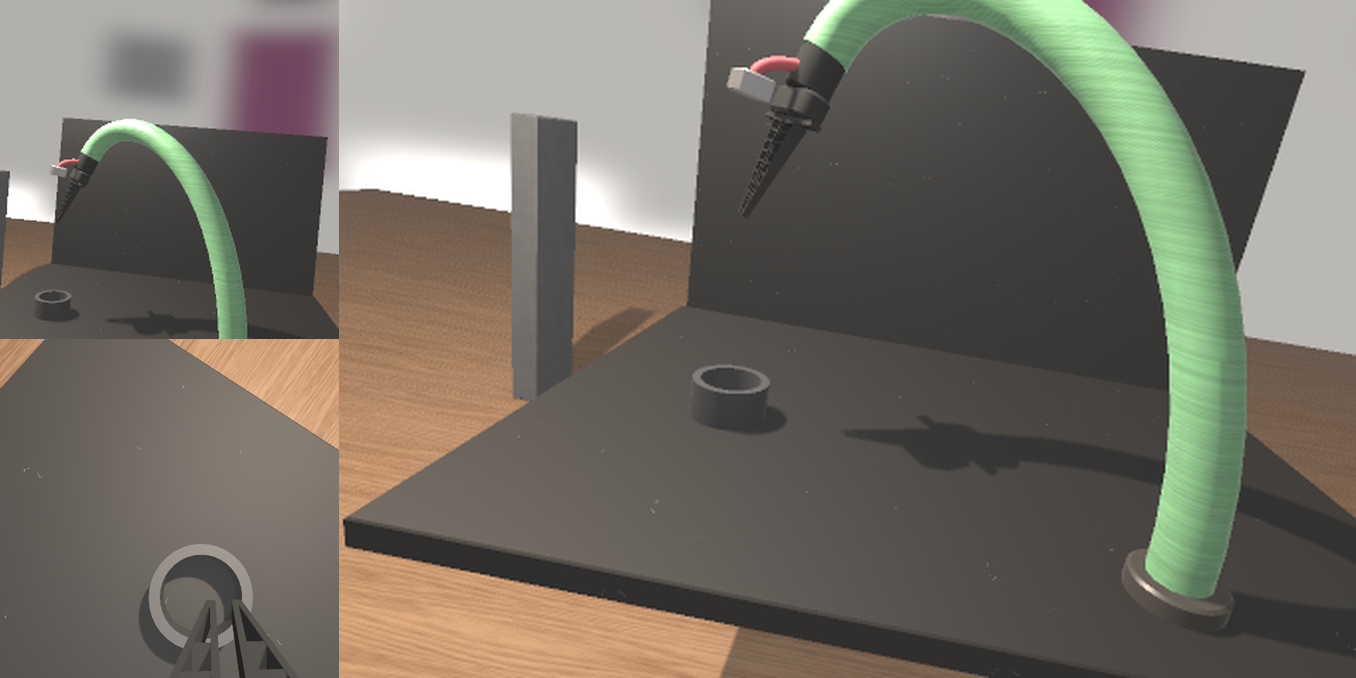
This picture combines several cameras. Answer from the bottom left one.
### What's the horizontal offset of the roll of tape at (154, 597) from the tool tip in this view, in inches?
2.1 in left

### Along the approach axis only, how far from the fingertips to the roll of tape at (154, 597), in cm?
18.4 cm

